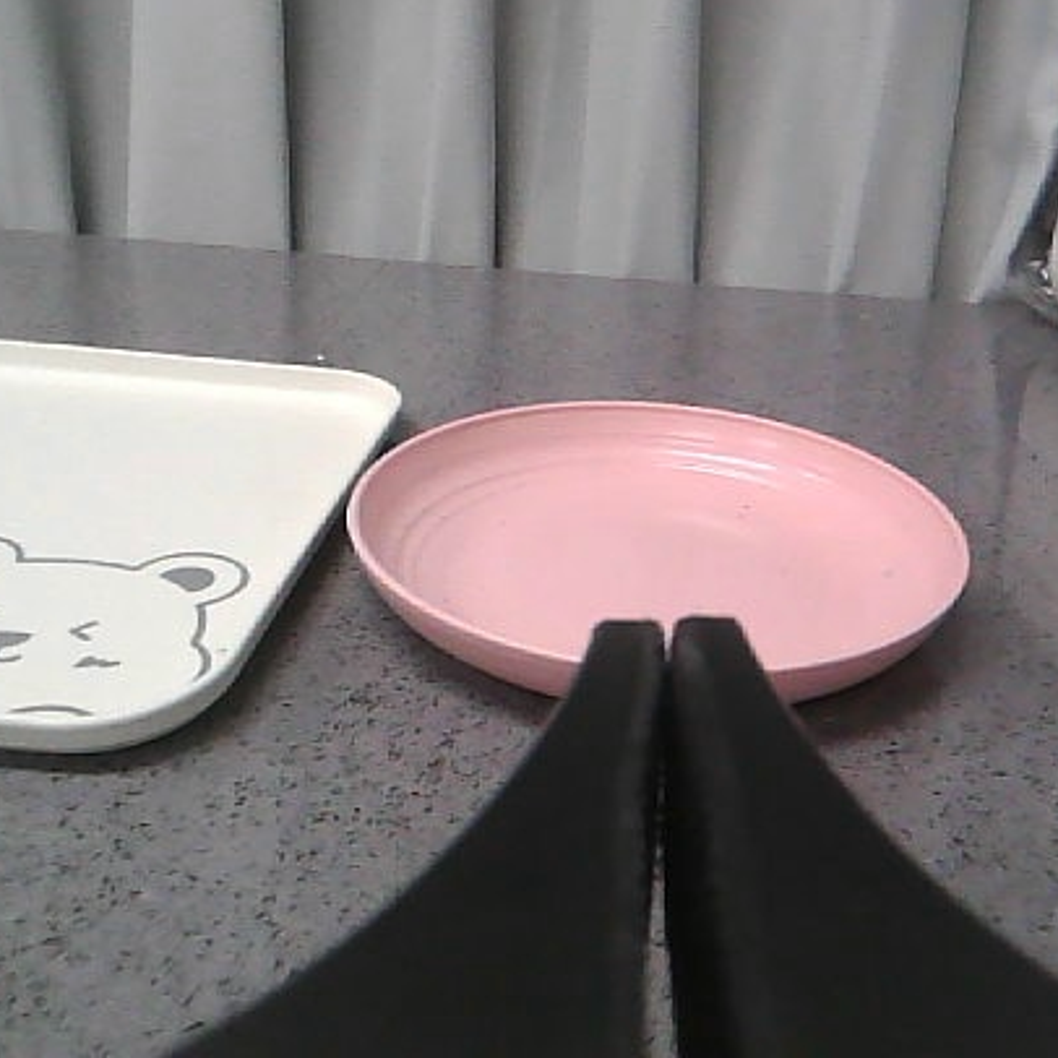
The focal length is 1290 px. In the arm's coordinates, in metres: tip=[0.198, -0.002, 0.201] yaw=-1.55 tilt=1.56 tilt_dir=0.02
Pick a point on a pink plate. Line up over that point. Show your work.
Pink plate: at (660, 540)
Where the gripper would land: below the image
Gap right in the image ≈ 0.012 m
Gap up in the image ≈ 0.295 m
Image right, in the arm's axes = (cos(yaw), sin(yaw)) = (cos(-1.55), sin(-1.55)) = (0.021, -1.000)
Image up, in the arm's axes = (-sin(yaw), cos(yaw)) = (1.000, 0.021)
Move = gap right × image right + gap up × image up = 0.012 × (0.021, -1.000) + 0.295 × (1.000, 0.021) = (0.295, -0.006) m
Target = tip + move = (0.198, -0.002) + (0.295, -0.006) = (0.493, -0.008) m
Distance to move = √(0.295² + (-0.006)²) = 0.295 m
Lined up before the move (within 0.02 m)? 0.295 ≥ 0.02, so no
